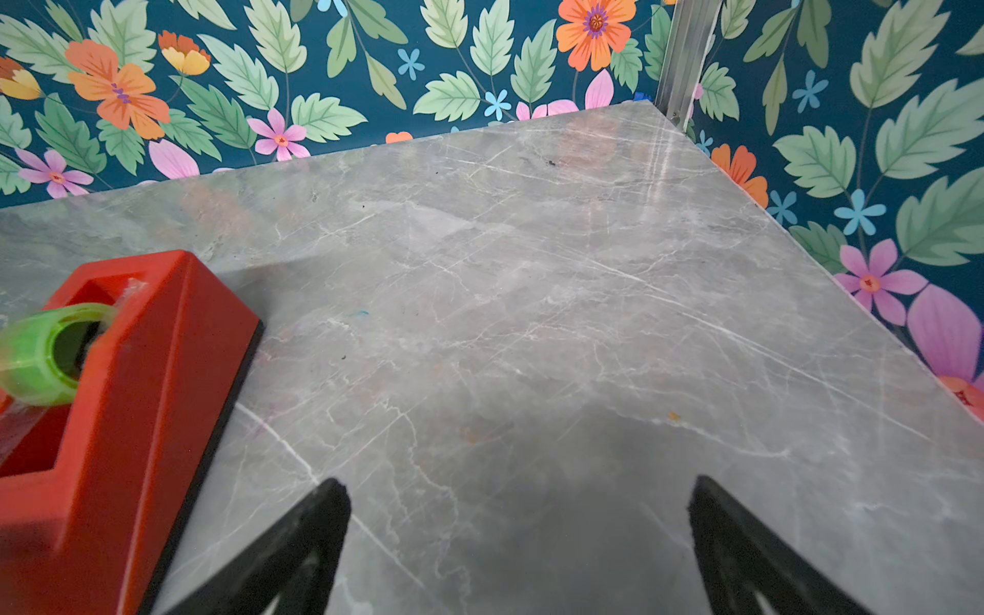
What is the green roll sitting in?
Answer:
The green roll is sitting in the red tape dispenser.
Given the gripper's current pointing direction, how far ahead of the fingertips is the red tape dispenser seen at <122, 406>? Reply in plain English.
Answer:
About 1.8 inches, forward only.
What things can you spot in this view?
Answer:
I can see a red tape dispenser with a green roll, a grey marbled surface, floral wallpaper and two dark gripper fingers.
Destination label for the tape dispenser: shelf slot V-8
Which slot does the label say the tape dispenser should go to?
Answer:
Slot V-8
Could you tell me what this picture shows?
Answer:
It shows a close view of a mostly empty grey marbled surface with a red tape dispenser at the left, dark gripper fingers at the bottom and flowery walls behind.
